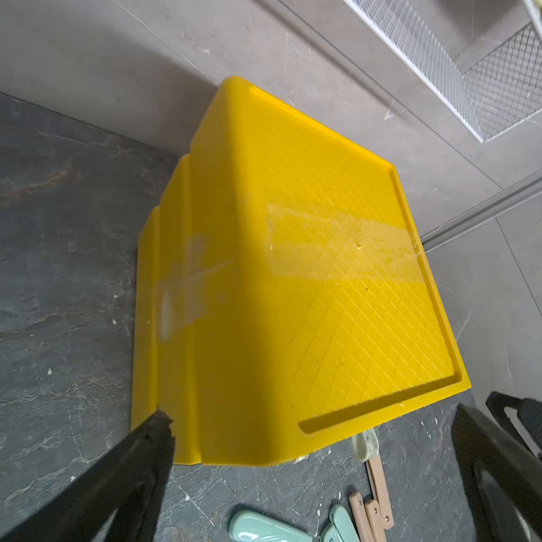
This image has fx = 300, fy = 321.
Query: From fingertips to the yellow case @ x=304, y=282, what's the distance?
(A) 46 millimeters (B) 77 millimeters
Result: B
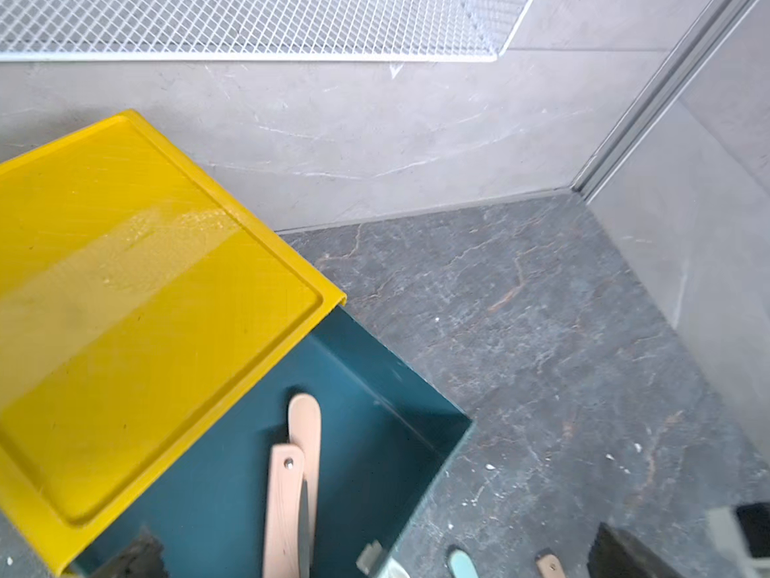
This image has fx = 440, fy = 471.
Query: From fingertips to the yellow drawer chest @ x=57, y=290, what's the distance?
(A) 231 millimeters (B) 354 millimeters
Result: A
